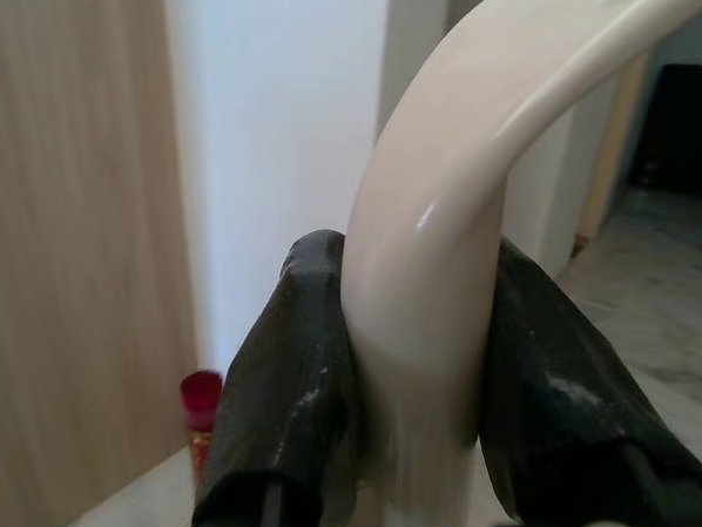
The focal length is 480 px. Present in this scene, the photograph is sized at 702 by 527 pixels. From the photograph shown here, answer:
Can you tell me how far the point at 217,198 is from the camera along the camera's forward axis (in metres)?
0.84

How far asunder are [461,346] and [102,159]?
0.86m

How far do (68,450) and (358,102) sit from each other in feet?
2.68

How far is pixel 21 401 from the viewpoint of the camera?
805 mm

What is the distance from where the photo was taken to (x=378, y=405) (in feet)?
0.22

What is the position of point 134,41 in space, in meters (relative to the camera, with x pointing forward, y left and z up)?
(0.766, 0.353, 0.362)

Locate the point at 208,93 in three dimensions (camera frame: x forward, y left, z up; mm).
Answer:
(783, 237, 283)

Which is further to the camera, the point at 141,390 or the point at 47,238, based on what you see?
the point at 141,390

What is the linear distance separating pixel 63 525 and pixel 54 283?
0.49 metres

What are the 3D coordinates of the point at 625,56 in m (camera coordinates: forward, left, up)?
(0.069, -0.040, 0.030)

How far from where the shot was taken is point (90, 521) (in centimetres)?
94.0

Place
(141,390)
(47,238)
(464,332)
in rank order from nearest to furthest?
(464,332) < (47,238) < (141,390)

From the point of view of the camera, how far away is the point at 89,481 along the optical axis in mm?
942

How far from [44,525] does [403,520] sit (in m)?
1.10

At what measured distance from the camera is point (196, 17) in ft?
2.46

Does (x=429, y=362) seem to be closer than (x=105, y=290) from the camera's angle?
Yes

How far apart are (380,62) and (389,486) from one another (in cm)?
56.3

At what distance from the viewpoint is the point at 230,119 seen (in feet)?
2.51

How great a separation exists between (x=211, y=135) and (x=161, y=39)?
0.18 metres

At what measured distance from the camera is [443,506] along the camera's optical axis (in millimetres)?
77

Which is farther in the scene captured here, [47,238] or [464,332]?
[47,238]

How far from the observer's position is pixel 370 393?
0.07m

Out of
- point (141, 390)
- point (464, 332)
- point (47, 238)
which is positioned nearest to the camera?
point (464, 332)
